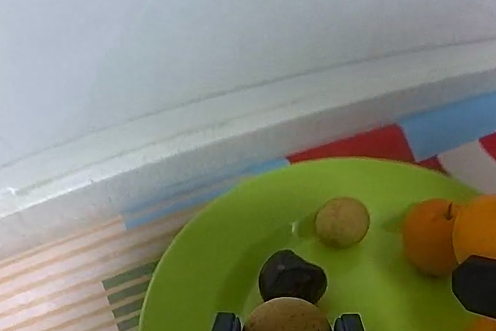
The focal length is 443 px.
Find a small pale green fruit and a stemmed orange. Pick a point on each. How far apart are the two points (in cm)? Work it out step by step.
Small pale green fruit: at (343, 222), depth ≈ 22.8 cm
Stemmed orange: at (428, 235), depth ≈ 21.2 cm
Offset in the image plane ≈ 4.2 cm
Depth offset = 22.8 − 21.2 = 1.6 cm
Distance = √(offset in the image plane² + depth offset²) = √(4.2² + 1.6²) = 4.5 cm
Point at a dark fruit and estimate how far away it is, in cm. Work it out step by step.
Pixel: (292, 276)
Edge pixels: (259, 274), (327, 278)
Size in the image = √((327 − 259)² + (278 − 274)²) = 68 px
Real size ≈ 3.1 cm
Distance from the camera = focal length × real size ÷ size in the image = 443 × 3.1 ÷ 68 = 20.2 cm
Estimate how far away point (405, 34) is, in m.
0.28
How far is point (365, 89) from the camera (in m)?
0.28
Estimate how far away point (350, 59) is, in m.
0.27
